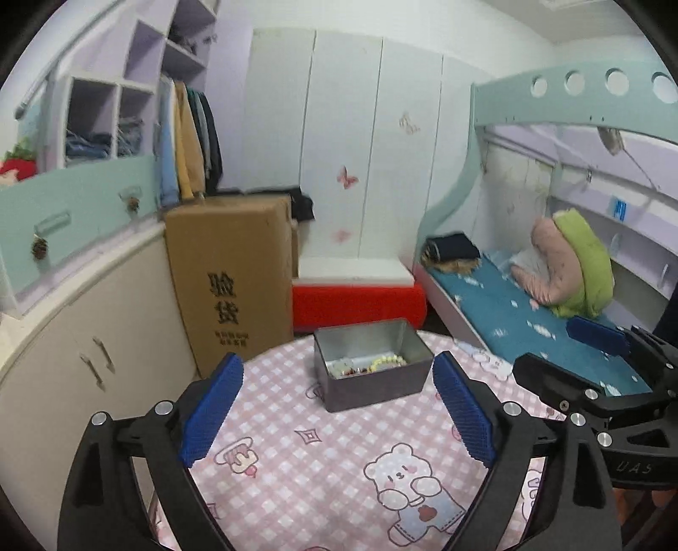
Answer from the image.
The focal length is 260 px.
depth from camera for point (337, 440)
274 mm
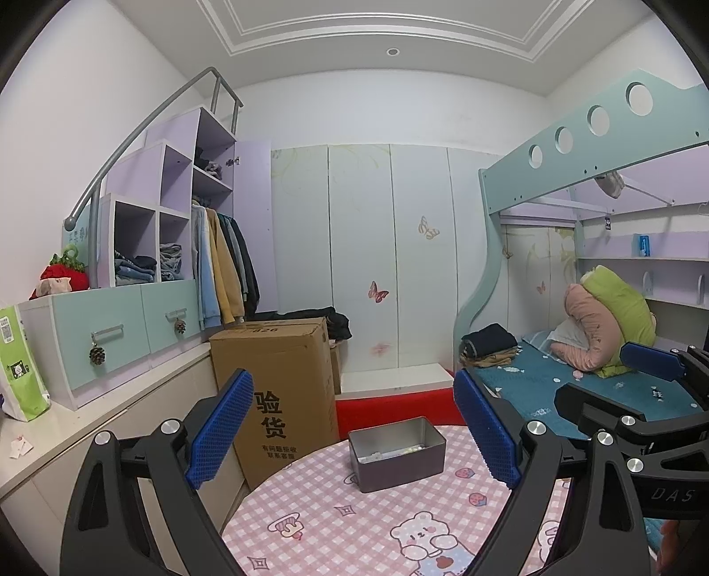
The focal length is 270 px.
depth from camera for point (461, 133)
1621 mm
